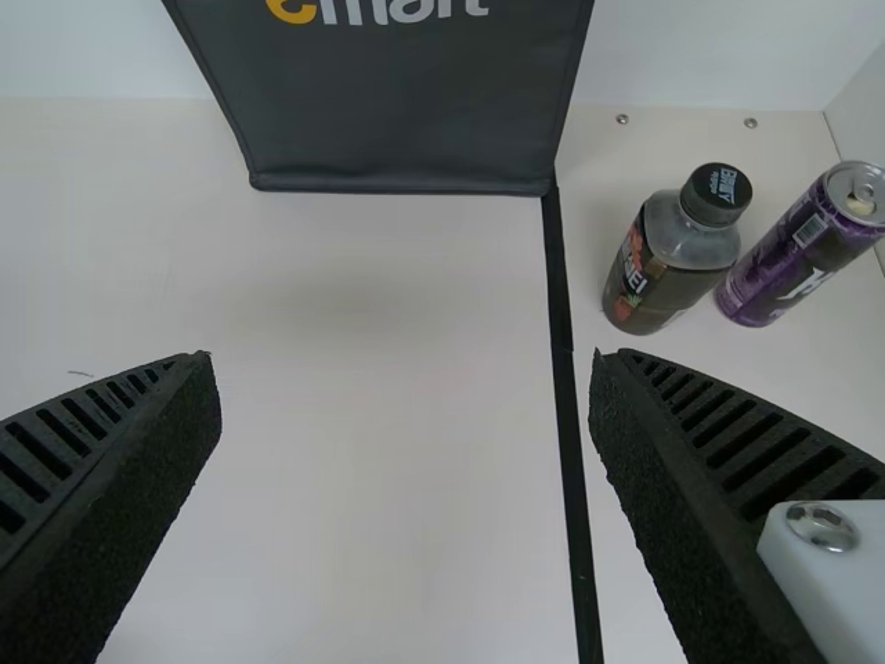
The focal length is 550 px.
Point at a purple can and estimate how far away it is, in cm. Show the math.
Location: (809, 248)
Edge pixels: (782, 214), (832, 275)
Span in the image = √((832 - 782)² + (275 - 214)²) = 79 px
Actual span ≈ 5.7 cm
Depth = focal length × actual span / span in the image = 550 × 5.7 / 79 = 39.7 cm
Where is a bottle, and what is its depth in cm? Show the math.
Location: (671, 249)
Edge pixels: (637, 213), (717, 282)
Span in the image = √((717 - 637)² + (282 - 213)²) = 106 px
Actual span ≈ 7.5 cm
Depth = focal length × actual span / span in the image = 550 × 7.5 / 106 = 38.9 cm
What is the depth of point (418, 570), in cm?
39.7
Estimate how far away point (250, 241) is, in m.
0.52
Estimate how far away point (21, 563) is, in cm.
6.2
